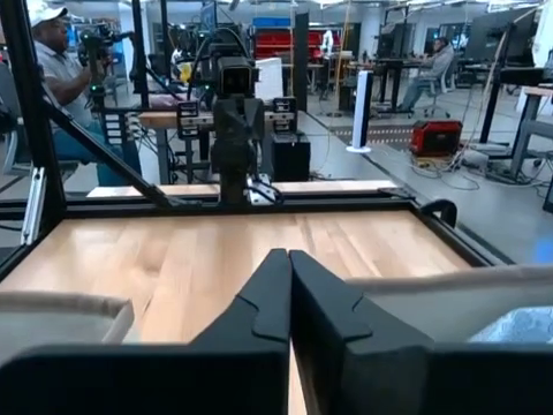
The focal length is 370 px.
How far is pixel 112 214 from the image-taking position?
0.731 metres

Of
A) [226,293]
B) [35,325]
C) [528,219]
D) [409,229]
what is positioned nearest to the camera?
[35,325]

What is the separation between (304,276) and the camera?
0.283 ft

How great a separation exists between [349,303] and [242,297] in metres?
0.021

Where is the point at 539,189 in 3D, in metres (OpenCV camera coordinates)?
(2.359, -0.161, 3.520)

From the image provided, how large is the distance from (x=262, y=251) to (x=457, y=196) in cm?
316.1

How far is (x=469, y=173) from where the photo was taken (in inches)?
154.83

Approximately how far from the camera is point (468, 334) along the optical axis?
19.1cm

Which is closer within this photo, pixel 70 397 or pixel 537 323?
pixel 70 397

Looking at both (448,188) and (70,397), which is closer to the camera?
(70,397)

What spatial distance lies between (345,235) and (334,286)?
23.82 inches

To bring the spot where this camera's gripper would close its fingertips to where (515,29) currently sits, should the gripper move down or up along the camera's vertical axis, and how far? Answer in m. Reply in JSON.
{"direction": "up", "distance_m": 1.751}

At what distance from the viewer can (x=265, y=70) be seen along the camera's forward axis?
2087 mm

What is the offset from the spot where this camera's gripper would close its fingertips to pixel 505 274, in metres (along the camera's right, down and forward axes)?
(0.113, 0.016, 0.089)

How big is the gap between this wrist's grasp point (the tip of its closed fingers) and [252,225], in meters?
0.600

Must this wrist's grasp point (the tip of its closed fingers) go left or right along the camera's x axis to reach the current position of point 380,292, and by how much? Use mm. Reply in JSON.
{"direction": "right", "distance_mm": 47}

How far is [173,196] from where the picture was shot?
764mm

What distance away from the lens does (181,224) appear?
27.78 inches

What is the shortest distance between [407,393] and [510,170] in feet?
14.512

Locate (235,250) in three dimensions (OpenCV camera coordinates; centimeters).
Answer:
(-6.8, 7.1, 61.7)

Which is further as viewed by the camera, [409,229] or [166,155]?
[166,155]

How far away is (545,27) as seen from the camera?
12.439 ft

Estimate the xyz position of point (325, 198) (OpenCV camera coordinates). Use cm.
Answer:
(10.6, -1.9, 83.7)

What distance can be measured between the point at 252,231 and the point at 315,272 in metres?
0.601

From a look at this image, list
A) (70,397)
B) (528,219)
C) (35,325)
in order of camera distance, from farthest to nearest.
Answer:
(528,219) → (35,325) → (70,397)

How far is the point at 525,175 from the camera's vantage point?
3779 millimetres

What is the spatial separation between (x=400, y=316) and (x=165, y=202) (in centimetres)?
63.3
